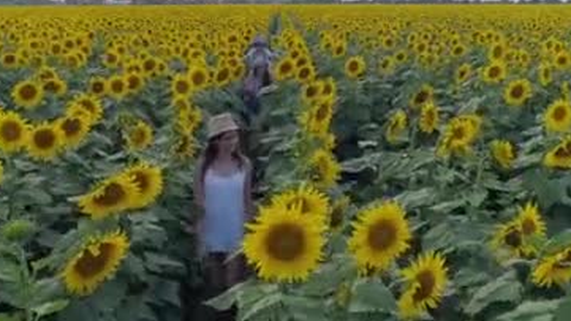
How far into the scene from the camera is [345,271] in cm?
325

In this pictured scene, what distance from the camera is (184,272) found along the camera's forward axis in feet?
19.6

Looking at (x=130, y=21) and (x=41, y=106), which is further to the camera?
(x=130, y=21)

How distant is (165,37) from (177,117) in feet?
30.2

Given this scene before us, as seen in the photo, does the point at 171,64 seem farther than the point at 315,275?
Yes

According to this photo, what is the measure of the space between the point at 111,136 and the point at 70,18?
2047 cm

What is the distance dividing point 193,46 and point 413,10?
26.0 m

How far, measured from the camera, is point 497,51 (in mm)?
10960

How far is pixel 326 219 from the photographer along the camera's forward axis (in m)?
3.51

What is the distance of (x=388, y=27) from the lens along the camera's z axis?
20.9 m

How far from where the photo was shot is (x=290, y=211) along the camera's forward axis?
3152mm

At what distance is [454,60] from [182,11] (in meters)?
23.9

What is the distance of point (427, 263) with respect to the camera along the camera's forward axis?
329 centimetres

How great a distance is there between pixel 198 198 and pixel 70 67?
629 cm

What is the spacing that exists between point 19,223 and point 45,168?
261 cm

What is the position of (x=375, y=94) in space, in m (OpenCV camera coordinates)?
(1.11, -0.82, 11.71)

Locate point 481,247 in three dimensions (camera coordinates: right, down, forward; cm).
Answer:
(89, 40, 431)

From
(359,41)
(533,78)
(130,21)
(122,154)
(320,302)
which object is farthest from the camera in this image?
(130,21)

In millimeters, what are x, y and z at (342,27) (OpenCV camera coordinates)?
(1347, -3148, 22428)

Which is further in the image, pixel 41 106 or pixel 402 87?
pixel 402 87

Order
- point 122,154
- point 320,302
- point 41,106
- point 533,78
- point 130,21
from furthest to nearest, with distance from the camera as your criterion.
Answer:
point 130,21, point 533,78, point 41,106, point 122,154, point 320,302

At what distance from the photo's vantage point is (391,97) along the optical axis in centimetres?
1193

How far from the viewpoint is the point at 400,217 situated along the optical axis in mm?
3246
